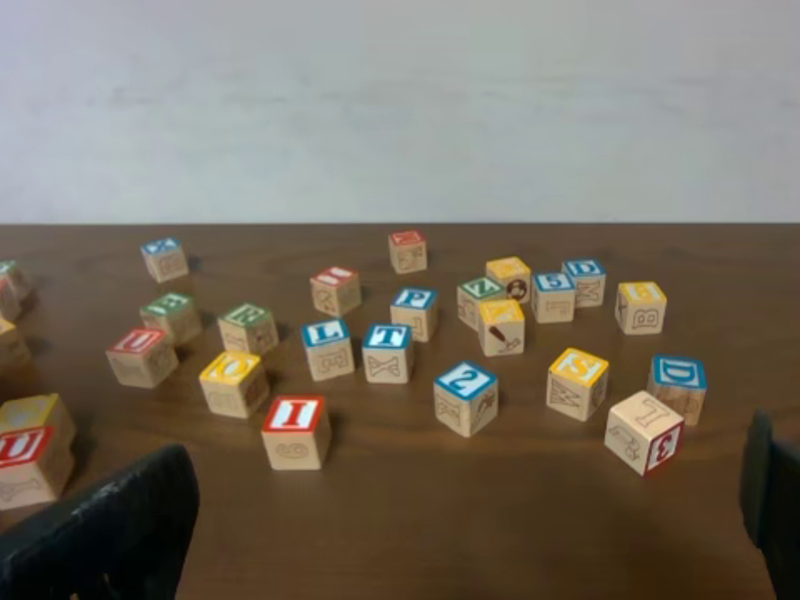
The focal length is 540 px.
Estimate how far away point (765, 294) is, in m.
0.482
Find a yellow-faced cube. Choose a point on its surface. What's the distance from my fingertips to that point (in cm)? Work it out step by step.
Where the fingertips would meet: pixel (463, 496), depth: about 9.5 cm
Yellow-faced cube: pixel (579, 369), depth: about 34.5 cm
Ahead = object depth - fingertip depth = 34.5 - 9.5 = 25.0 cm
Right of the fingertips: about 7.3 cm
Down from the fingertips: about 1.1 cm
Total distance = sqrt(ahead^2 + right^2 + down^2) = sqrt(25.0^2 + 7.3^2 + 1.1^2) = 26.1 cm
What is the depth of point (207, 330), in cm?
44.5
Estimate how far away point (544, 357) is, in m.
0.406
